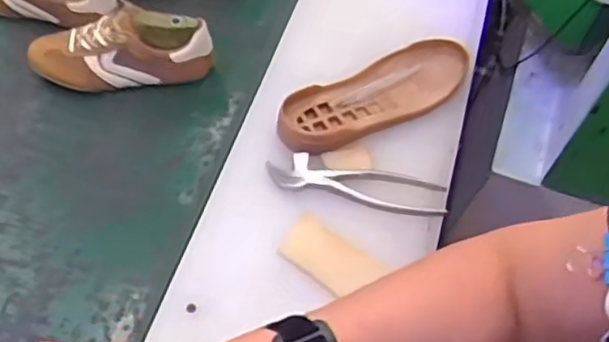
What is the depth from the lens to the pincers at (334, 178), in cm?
69.9
